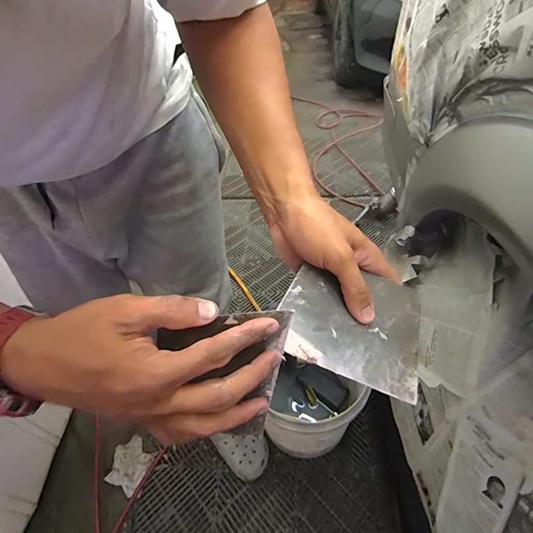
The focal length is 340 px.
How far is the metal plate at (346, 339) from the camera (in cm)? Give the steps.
Endpoints: (278, 306), (417, 363)
Physical size ≈ 13.4 cm
Apparent size = √((417 - 278)² + (363 - 306)²) = 150 px
Distance = focal length × physical size / apparent size = 340 × 13.4 / 150 = 30.4 cm
